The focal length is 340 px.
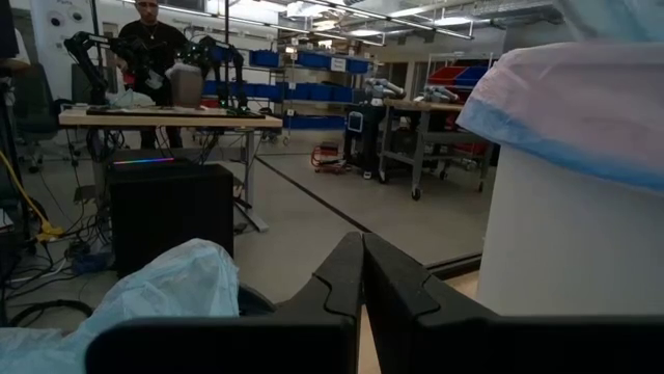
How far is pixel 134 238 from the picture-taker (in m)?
1.684

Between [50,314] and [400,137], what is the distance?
321.4 cm

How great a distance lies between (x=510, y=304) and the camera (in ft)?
0.925

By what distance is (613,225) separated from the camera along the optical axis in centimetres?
21.4

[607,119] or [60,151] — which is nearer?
[607,119]

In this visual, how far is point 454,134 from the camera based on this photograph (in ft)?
11.712

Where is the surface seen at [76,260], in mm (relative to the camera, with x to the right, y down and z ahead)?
(-1439, 387, 1851)

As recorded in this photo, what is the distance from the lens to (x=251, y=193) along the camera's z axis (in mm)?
2848

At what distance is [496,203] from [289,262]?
1965 mm

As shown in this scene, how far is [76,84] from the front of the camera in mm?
3367

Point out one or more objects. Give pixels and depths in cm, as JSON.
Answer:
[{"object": "bin", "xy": [581, 239], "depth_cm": 23.1}, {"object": "bench", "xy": [187, 119], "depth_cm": 154.4}]

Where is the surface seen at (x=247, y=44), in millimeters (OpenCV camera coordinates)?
(-1269, -2130, 4871)

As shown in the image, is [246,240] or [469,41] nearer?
[246,240]

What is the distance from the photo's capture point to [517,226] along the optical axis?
272 millimetres

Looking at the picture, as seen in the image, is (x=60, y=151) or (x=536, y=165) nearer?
(x=536, y=165)

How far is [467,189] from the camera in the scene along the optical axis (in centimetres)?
404.5

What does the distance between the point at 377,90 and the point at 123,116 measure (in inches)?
105.44

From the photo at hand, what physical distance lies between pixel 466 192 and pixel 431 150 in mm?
651
